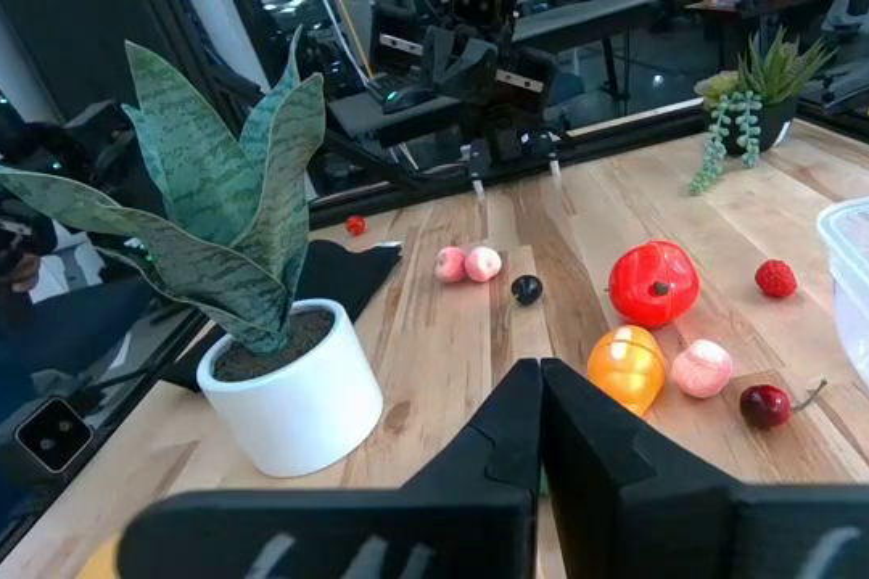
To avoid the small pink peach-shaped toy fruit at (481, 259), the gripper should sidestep right.
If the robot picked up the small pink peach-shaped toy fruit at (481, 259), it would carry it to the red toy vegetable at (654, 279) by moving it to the right in the frame.
